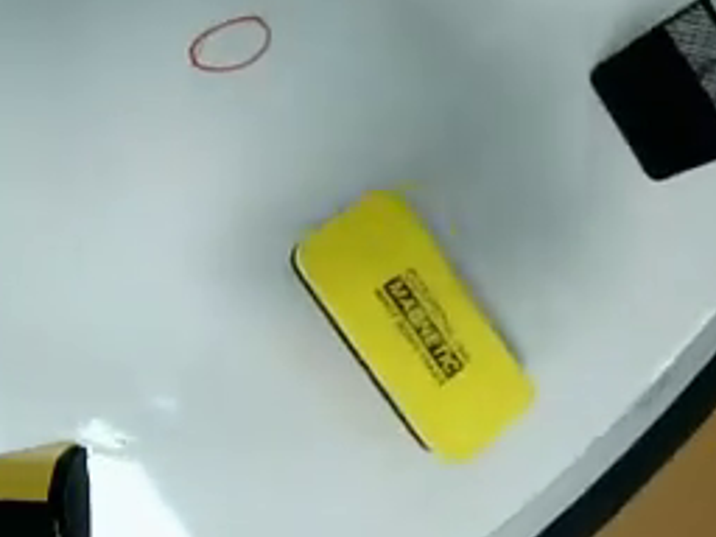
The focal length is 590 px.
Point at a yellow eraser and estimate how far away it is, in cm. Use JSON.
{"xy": [395, 300], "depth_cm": 22.5}
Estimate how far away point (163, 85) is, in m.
0.238
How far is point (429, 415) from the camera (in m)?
0.220
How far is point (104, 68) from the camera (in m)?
0.232
